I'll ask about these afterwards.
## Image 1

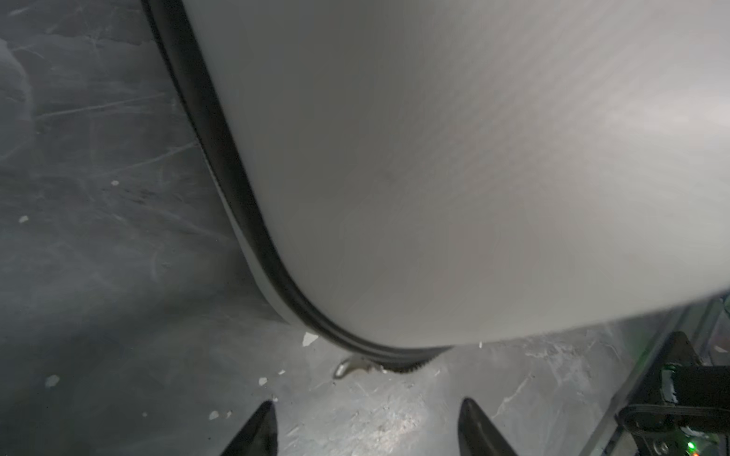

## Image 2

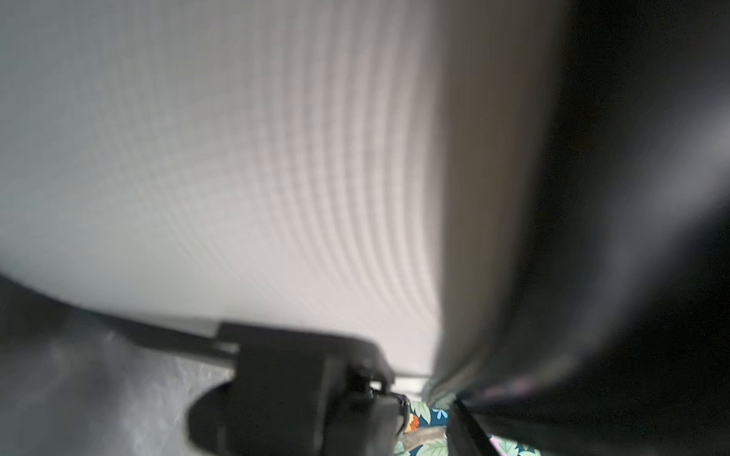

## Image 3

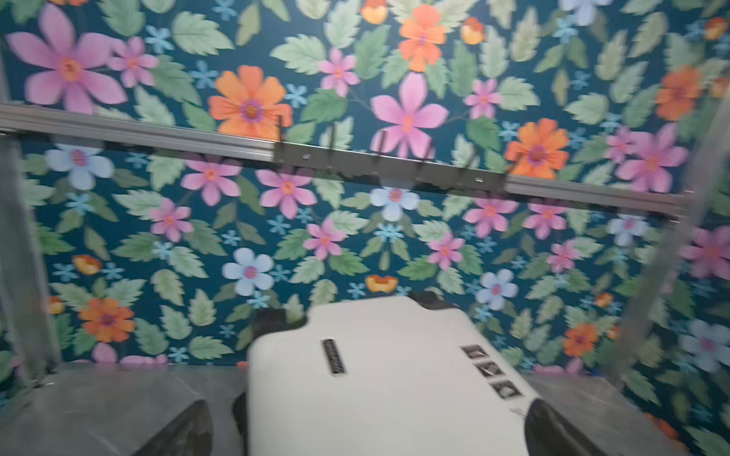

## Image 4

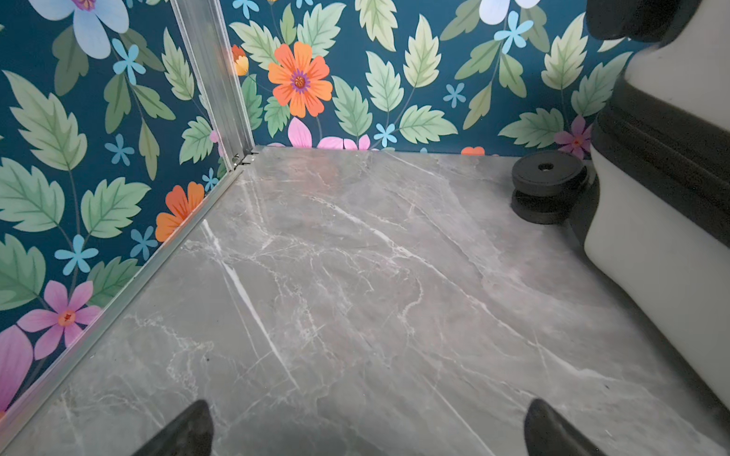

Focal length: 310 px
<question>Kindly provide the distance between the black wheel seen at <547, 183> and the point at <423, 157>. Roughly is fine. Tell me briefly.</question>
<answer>Somewhere around 7 inches.</answer>
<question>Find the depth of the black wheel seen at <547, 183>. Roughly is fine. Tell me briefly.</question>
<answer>Roughly 11 inches from the viewpoint.</answer>
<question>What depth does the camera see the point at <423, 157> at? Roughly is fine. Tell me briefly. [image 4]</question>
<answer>16 inches.</answer>
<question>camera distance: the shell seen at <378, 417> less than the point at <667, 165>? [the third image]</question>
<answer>Yep</answer>
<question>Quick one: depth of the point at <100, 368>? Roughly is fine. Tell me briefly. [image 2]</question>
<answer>It's 3 inches away.</answer>
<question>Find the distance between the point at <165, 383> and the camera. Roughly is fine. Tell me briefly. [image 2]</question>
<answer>Maybe 4 inches.</answer>
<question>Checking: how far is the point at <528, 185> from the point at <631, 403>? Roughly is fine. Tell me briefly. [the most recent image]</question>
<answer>Somewhere around 7 inches.</answer>
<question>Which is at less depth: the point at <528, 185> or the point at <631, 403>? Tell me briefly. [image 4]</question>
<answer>I'd say the point at <631, 403>.</answer>
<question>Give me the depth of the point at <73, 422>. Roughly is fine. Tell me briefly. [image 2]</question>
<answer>Close to 3 inches.</answer>
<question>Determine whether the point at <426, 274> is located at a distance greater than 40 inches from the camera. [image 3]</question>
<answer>Nope</answer>
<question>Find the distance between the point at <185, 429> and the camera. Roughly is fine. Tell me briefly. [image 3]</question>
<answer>Approximately 3 inches.</answer>
